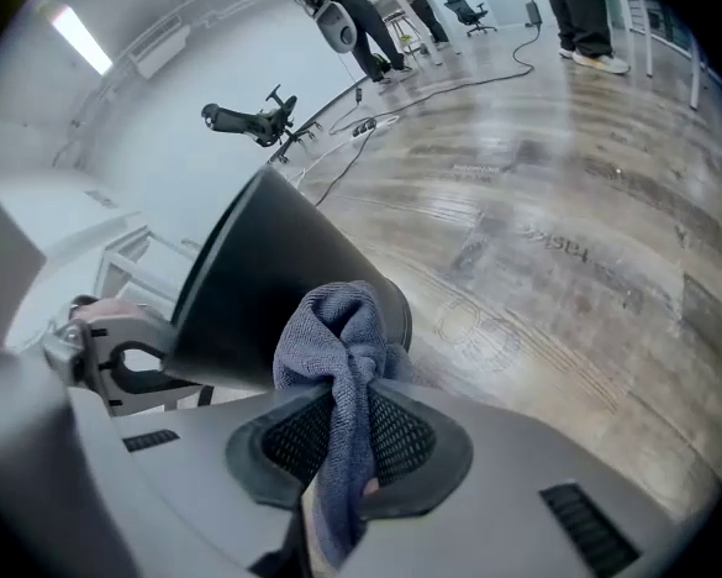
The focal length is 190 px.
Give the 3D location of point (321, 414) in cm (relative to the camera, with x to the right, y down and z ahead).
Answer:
(-2.0, 6.4, 8.3)

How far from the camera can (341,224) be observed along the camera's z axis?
0.502 metres

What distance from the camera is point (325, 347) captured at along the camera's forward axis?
101mm

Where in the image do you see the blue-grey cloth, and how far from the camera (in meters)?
[337, 331], 0.109 meters

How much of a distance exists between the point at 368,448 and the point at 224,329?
0.108 meters

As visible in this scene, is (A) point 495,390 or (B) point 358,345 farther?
(A) point 495,390

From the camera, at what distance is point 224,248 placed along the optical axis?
8.0cm

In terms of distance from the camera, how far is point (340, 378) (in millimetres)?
93

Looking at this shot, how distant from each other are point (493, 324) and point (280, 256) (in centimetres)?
25.0

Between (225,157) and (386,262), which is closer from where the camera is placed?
(386,262)

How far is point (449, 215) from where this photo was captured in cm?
31.6

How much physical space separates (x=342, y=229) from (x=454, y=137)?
0.409m

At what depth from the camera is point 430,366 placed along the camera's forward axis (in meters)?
0.236

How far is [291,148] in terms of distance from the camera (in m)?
1.844

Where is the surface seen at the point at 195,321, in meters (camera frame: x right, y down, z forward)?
(-0.085, 0.017, 0.077)

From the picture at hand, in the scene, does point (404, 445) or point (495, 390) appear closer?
point (404, 445)

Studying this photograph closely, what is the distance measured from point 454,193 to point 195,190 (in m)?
3.671

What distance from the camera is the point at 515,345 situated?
0.187 m
